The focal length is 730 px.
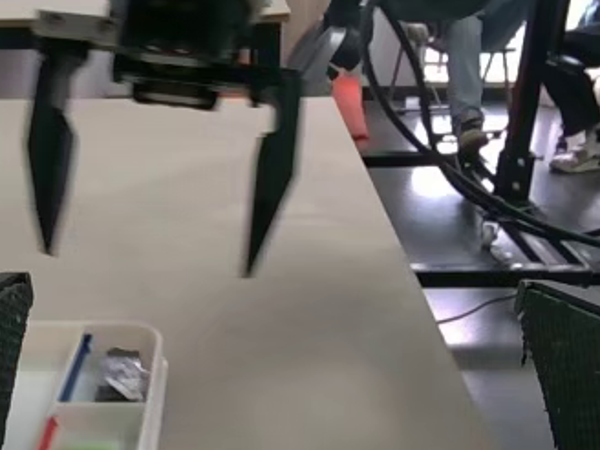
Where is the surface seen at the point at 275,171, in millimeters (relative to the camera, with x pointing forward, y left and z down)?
(291, 10, -21)

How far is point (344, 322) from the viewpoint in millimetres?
394

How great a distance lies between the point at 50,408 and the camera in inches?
11.60

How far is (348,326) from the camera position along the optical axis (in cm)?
39.0

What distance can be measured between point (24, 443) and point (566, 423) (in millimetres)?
256

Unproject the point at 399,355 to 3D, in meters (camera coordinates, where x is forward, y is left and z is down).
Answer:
(0.368, -0.050, 0.066)

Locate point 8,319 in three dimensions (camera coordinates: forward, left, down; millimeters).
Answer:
(93, 39, 13)

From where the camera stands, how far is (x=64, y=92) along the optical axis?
28.1 cm

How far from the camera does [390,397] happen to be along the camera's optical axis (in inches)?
13.18

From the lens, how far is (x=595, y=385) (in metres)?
0.086

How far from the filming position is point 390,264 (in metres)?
0.461

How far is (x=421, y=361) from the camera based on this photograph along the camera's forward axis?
0.364m

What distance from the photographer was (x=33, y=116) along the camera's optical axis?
0.277 m
